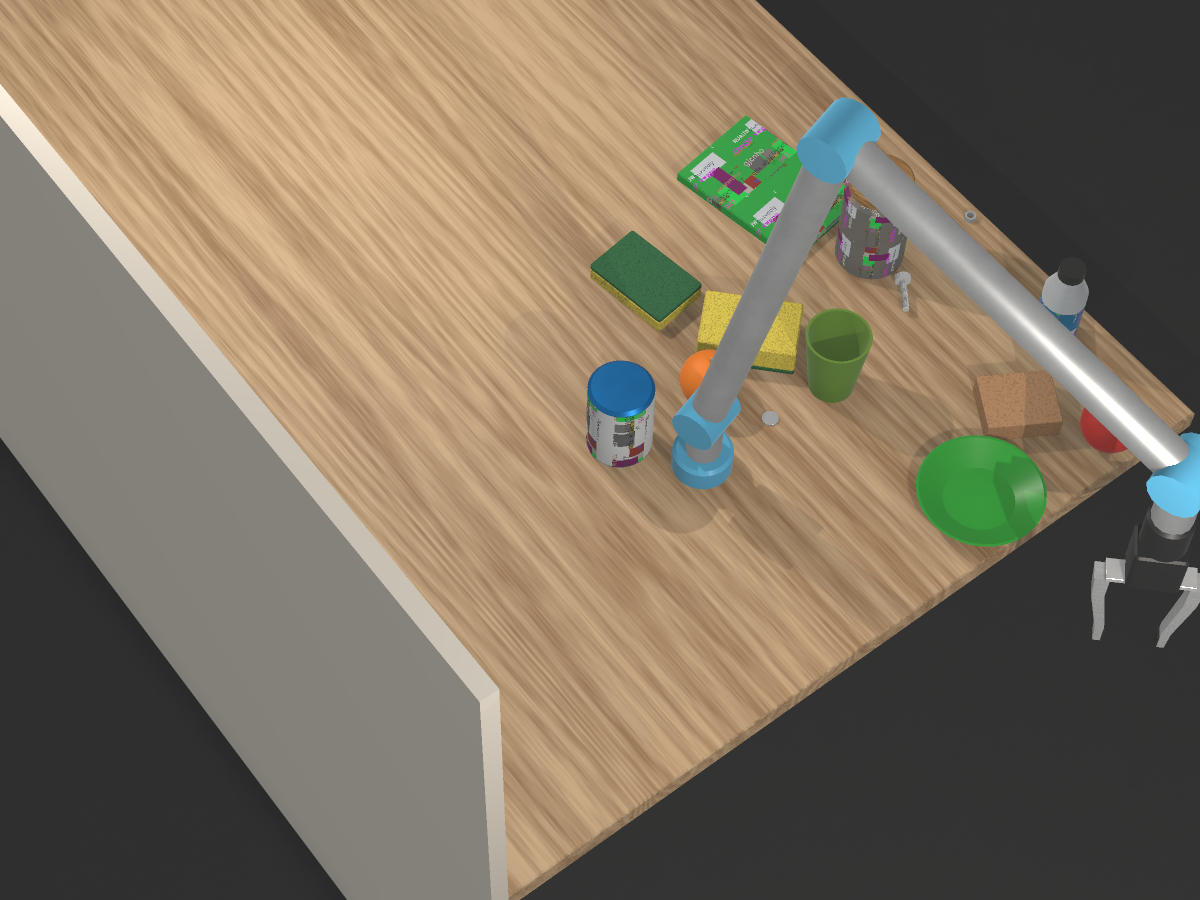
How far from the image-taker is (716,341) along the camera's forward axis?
2742 millimetres

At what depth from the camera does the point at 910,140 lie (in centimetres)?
374.8

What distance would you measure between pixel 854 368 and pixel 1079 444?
273 millimetres

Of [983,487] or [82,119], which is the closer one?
[983,487]

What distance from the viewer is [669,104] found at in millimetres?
2981

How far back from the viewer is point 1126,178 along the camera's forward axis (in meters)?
3.71

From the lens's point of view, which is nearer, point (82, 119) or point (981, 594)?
point (82, 119)

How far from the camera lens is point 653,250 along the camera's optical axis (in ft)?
9.29

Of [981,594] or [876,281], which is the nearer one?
[876,281]

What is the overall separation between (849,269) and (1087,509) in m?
0.74

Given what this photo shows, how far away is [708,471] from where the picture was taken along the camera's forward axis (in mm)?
2656

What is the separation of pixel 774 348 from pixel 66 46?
0.98 m

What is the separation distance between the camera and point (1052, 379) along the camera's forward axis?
8.978 feet

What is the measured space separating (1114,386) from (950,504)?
55.2cm

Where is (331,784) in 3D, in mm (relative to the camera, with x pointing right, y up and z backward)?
(-303, -378, -2742)

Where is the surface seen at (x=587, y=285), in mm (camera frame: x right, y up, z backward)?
(-15, 192, -2832)

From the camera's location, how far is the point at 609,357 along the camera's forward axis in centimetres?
277.7
